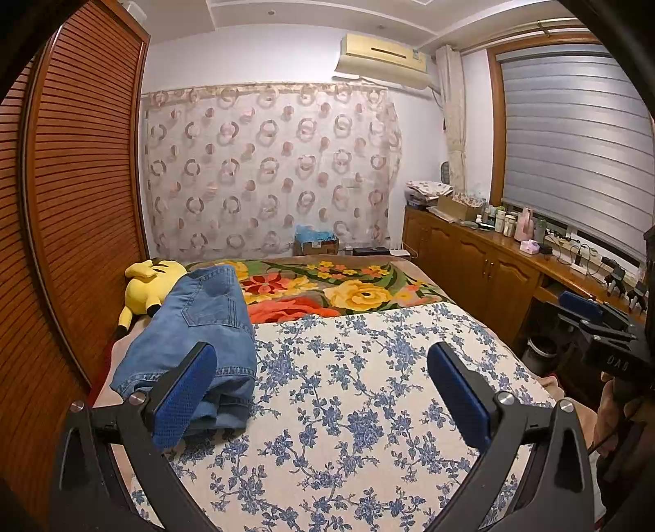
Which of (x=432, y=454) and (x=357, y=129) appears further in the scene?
(x=357, y=129)

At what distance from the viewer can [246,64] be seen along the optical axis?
1.404m

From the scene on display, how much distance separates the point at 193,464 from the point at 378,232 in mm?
2163

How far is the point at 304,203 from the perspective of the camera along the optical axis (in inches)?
78.76

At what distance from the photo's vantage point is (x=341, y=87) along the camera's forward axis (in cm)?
163.3

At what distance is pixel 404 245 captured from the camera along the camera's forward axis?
2243mm

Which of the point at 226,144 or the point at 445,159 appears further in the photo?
the point at 445,159

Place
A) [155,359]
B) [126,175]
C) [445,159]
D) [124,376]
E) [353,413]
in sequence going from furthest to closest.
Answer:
[445,159] > [126,175] > [353,413] > [155,359] > [124,376]

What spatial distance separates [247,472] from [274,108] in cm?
208.7

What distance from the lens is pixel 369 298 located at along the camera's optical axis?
1126mm

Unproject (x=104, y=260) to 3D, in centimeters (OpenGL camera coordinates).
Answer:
(-79.8, 6.0, -68.3)

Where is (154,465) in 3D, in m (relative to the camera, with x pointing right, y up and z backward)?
(-0.041, -0.046, -0.039)

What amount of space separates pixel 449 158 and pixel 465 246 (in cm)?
86.2

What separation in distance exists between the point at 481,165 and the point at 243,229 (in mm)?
2011

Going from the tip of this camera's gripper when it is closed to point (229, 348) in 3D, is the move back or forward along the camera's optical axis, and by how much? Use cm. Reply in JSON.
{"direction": "forward", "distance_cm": 16.1}

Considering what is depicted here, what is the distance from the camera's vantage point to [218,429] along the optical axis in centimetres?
26.8

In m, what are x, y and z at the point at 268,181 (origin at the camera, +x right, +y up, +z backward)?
(-0.409, 0.747, -1.867)

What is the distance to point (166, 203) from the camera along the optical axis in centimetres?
173.3

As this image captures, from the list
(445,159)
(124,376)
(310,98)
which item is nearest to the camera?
(124,376)

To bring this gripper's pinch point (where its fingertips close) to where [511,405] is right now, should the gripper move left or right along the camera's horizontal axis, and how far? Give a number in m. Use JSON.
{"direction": "right", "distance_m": 0.063}

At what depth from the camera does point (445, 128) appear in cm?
184.9

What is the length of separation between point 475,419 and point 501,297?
5.049 feet

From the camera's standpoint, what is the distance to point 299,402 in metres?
0.322

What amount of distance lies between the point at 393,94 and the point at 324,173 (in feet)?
3.172

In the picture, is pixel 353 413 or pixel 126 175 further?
pixel 126 175

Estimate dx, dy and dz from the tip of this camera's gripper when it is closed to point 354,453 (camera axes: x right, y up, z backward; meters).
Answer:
(0.040, -0.177, -0.119)

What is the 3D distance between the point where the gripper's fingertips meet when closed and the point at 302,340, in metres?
0.328
